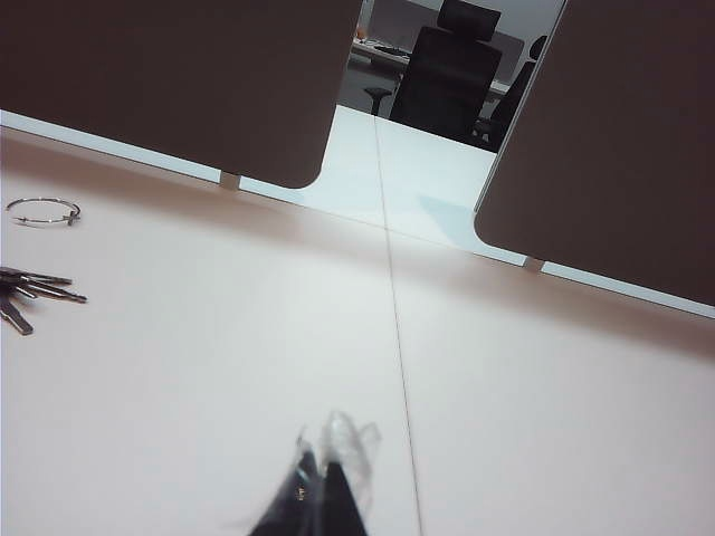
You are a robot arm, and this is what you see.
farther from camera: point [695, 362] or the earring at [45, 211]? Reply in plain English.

point [695, 362]

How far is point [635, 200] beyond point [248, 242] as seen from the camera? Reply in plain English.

10.2 centimetres farther.

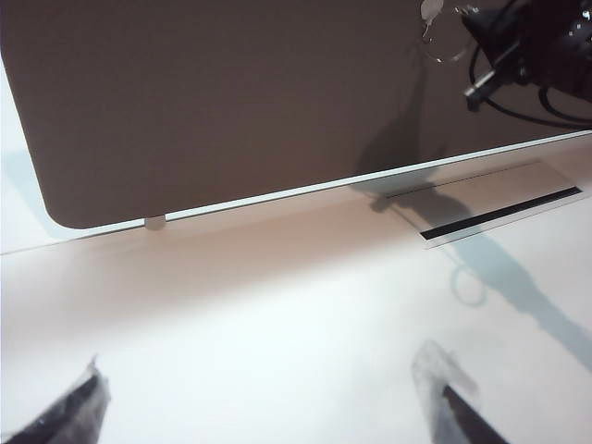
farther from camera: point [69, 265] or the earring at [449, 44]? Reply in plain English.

the earring at [449, 44]

